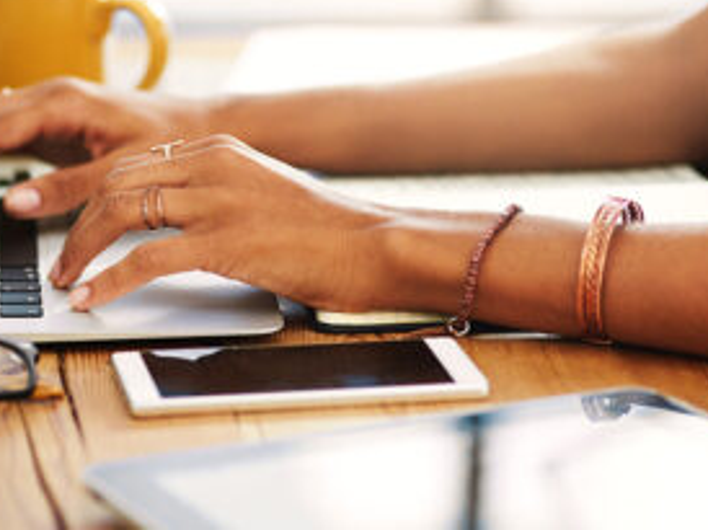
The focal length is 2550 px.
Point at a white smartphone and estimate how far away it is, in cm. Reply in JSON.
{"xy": [295, 376], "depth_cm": 96.1}
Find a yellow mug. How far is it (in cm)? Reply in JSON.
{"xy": [32, 21], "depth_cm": 128.4}
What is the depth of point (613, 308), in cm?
99.1
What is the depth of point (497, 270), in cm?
100.3
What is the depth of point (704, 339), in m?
0.980
